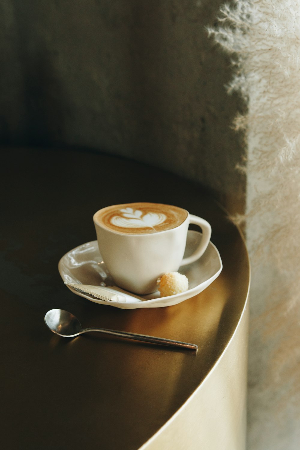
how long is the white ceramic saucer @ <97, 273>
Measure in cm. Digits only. 15.9
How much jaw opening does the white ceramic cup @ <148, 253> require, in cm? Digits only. 8.5
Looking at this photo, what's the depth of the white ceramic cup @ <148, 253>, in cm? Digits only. 50.2
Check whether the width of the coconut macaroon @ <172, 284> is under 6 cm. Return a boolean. true
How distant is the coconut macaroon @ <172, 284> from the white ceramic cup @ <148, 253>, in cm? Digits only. 3.7
